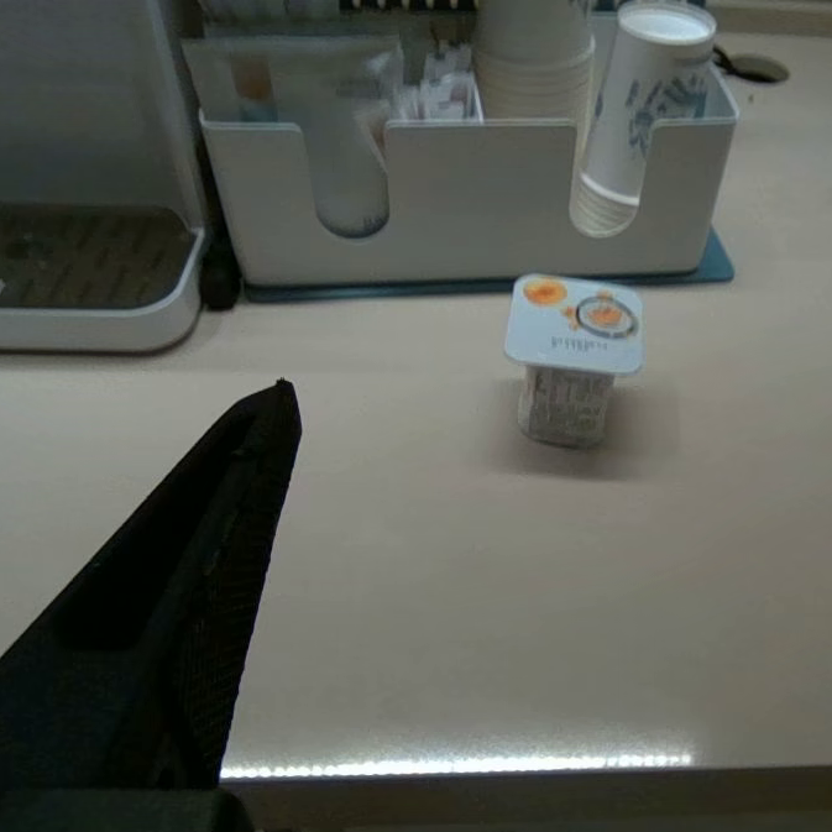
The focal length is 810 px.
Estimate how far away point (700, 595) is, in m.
0.355
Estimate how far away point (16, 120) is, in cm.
42.7
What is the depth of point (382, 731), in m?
0.307
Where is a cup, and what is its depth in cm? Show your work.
Pixel: (657, 76)
Edges: (601, 89), (703, 114)
Apparent size = sqrt((703 - 601)**2 + (114 - 89)**2) = 105 px
True size ~ 5.7 cm
Depth = focal length * true size / apparent size = 810 * 5.7 / 105 = 44.0 cm
